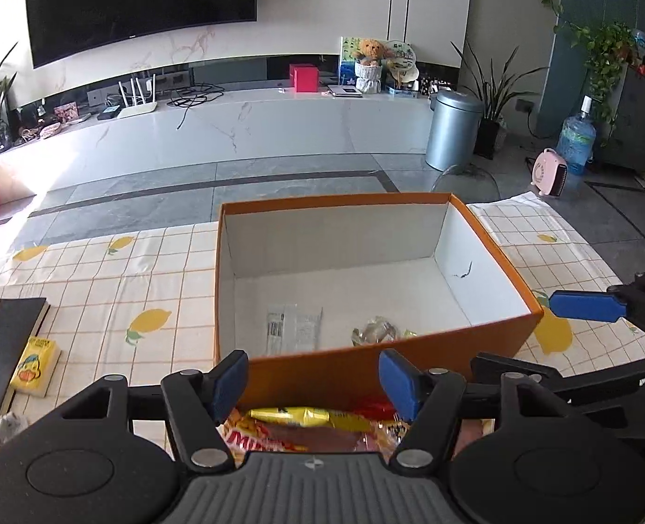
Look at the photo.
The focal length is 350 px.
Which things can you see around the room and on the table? I can see an open box, snack packets, a tablecloth with lemons on it, a metal bin, a teddy bear, a router, a large water bottle, plants and a television.
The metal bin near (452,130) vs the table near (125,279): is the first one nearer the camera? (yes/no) No
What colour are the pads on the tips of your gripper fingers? Blue
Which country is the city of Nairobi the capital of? Kenya
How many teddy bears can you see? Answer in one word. One
